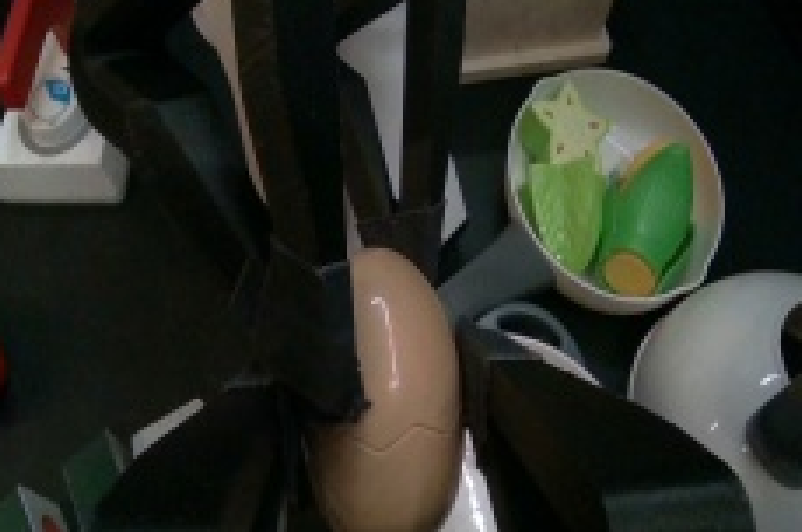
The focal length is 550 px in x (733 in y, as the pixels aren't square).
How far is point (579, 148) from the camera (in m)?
0.30
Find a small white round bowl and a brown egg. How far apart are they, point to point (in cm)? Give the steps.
Small white round bowl: at (642, 113), depth ≈ 31.6 cm
Brown egg: at (386, 481), depth ≈ 11.0 cm
Difference across the image ≈ 19.2 cm
Depth difference = 31.6 − 11.0 = 20.6 cm
Straight-line distance = √(difference across the image² + depth difference²) = √(19.2² + 20.6²) = 28.2 cm
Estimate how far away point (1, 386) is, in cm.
27.7
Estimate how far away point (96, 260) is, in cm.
31.7
